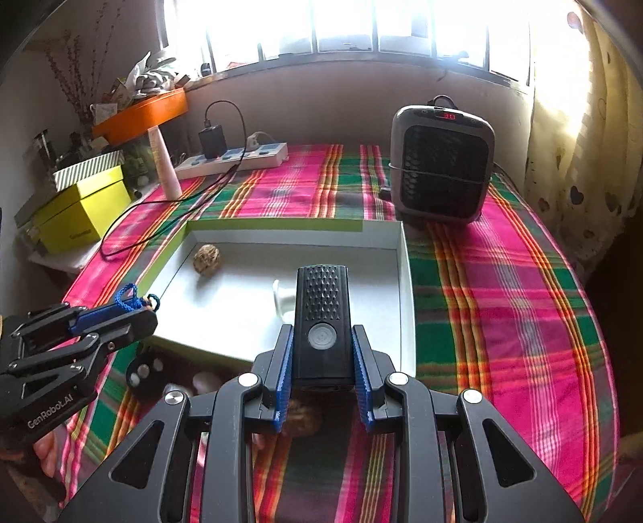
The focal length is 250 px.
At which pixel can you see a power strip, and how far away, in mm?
(234,157), 429 mm

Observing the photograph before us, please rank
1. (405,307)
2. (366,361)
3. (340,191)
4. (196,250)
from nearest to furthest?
(366,361) → (405,307) → (196,250) → (340,191)

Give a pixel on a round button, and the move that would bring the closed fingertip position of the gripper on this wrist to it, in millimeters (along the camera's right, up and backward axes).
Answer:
(322, 336), offset (0, 6, 21)

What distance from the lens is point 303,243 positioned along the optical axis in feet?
0.840

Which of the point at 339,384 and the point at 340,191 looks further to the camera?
the point at 340,191

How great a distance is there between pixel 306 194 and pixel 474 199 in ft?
0.719

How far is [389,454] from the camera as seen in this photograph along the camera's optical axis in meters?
0.120

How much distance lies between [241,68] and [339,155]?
369 millimetres

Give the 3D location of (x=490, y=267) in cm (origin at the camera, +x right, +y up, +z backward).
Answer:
(18.1, 0.3, -21.7)

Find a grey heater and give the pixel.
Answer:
(442, 165)

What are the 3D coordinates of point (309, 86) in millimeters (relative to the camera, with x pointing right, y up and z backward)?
(-24, 430, -464)

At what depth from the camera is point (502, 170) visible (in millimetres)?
410

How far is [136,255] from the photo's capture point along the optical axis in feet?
0.944

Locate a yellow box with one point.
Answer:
[80, 213]

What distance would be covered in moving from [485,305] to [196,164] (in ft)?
1.801

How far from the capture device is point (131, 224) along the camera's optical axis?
35.3 centimetres

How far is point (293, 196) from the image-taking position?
333 millimetres

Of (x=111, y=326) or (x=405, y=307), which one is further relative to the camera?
(x=405, y=307)

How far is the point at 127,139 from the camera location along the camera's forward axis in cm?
39.9

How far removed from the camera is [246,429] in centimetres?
6.1

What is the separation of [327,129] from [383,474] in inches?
24.75
